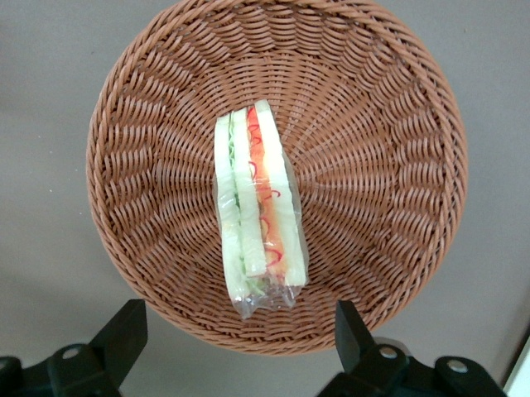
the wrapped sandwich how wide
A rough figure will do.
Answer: 53 mm
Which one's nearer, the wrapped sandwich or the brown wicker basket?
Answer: the wrapped sandwich
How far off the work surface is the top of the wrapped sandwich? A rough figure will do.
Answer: 132 mm
